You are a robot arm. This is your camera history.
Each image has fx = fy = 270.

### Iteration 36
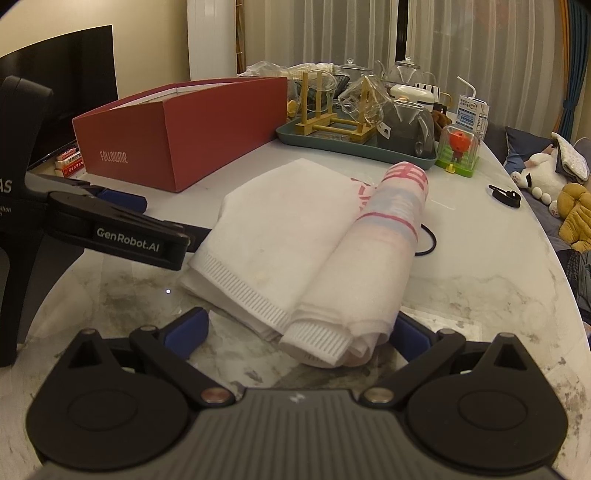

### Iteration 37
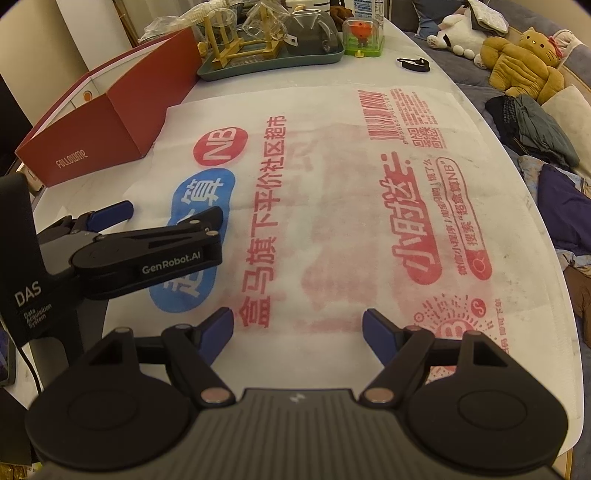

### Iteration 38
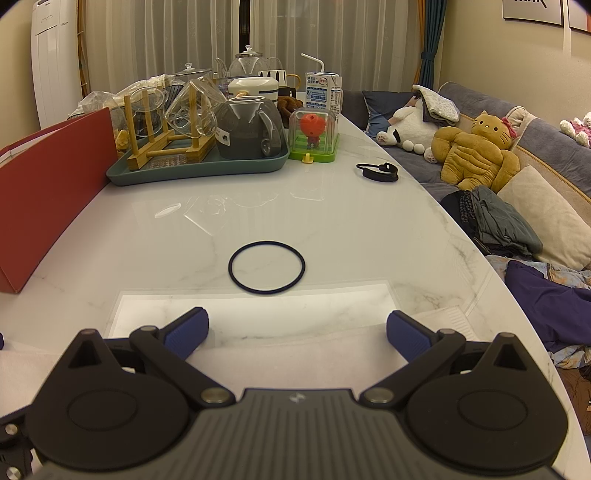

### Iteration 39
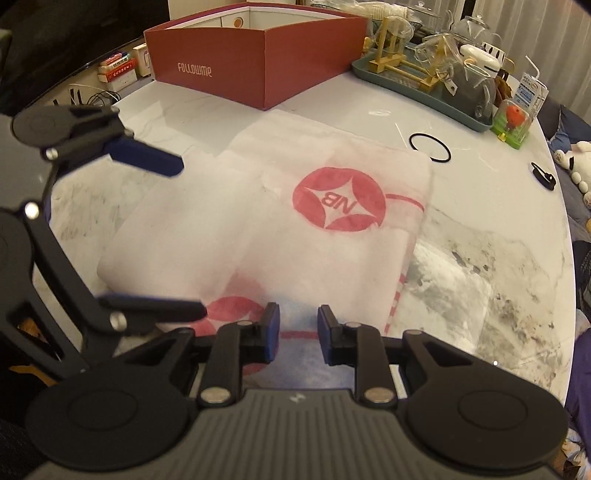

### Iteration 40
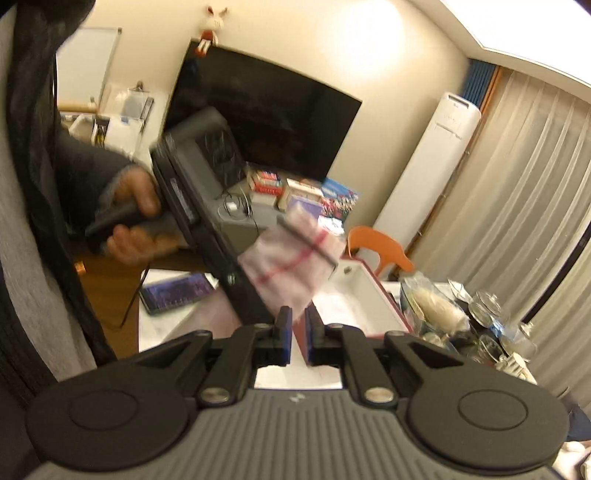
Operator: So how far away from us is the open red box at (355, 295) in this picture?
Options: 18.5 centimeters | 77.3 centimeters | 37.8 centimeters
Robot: 77.3 centimeters
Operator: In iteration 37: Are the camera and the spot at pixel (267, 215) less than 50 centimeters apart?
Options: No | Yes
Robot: Yes
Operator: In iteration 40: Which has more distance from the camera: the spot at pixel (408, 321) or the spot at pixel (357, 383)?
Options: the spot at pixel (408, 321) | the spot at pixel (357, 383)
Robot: the spot at pixel (408, 321)
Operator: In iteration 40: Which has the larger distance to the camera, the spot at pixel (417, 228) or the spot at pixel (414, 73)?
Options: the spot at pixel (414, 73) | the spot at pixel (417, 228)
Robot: the spot at pixel (417, 228)
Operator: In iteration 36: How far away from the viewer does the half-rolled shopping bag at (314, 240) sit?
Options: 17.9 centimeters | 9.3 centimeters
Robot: 17.9 centimeters
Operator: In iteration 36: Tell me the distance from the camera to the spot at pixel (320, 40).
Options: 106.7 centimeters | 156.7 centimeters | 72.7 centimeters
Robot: 156.7 centimeters
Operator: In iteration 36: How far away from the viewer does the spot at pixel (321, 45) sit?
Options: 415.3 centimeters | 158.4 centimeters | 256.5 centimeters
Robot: 158.4 centimeters
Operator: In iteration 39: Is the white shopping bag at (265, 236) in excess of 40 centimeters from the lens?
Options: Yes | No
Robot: No
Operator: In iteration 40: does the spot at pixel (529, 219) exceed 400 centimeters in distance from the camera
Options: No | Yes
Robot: No
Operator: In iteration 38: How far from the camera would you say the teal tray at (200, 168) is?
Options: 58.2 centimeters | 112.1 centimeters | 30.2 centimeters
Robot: 30.2 centimeters
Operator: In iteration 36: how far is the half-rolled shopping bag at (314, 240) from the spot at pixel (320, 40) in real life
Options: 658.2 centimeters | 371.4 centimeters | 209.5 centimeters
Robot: 209.5 centimeters
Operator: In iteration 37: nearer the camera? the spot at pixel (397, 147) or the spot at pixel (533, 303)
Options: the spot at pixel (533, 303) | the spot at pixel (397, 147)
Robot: the spot at pixel (533, 303)
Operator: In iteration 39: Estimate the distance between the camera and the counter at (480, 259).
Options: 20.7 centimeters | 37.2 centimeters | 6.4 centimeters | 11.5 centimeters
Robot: 20.7 centimeters
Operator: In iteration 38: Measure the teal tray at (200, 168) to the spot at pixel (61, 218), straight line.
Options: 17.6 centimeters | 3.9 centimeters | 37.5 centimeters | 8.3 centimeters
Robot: 17.6 centimeters
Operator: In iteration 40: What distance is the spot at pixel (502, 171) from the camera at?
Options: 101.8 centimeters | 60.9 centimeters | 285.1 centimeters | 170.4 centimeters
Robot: 170.4 centimeters
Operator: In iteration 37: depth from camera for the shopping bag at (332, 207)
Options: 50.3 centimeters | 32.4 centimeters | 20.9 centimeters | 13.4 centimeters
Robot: 20.9 centimeters
